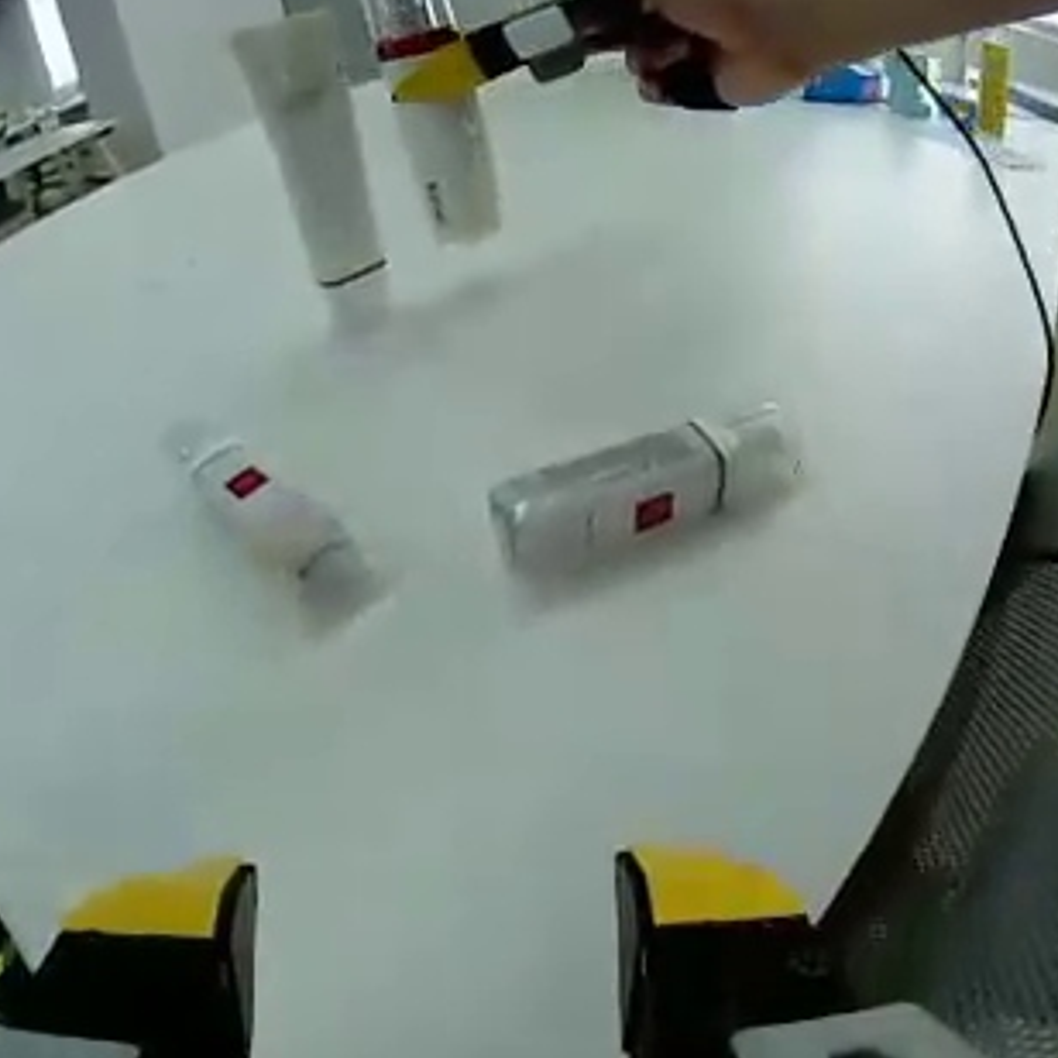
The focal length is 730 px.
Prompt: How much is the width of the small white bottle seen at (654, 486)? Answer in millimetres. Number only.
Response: 35

